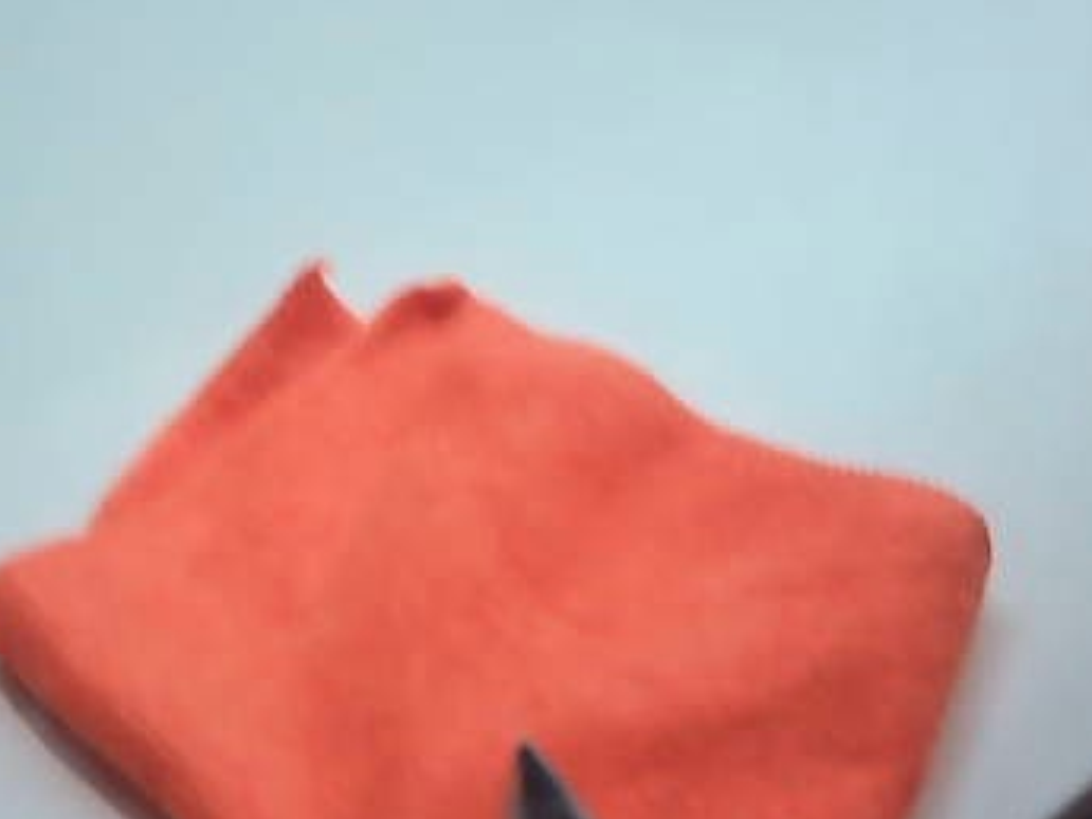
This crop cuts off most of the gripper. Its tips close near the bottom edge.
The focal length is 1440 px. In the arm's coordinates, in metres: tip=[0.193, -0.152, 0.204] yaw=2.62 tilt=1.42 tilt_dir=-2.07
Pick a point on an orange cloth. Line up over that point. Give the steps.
Orange cloth: pixel (528, 636)
Where the gripper would land: below the picture
Error right in the picture ≈ 0.028 m
Error up in the picture ≈ 0.132 m
Picture right, in the arm's axes = (cos(yaw), sin(yaw)) = (cos(2.62), sin(2.62)) = (-0.867, 0.498)
Picture up, in the arm's axes = (-sin(yaw), cos(yaw)) = (-0.498, -0.867)
Move = error right * picture right + error up * picture up = 0.028 * (-0.867, 0.498) + 0.132 * (-0.498, -0.867) = (-0.090, -0.101) m
Target = tip + move = (0.193, -0.152) + (-0.090, -0.101) = (0.103, -0.253) m
Length of the move = sqrt((-0.090)^2 + (-0.101)^2) = 0.135 m
Lined up before the move (within 0.02 m)? 0.135 >= 0.02, so no
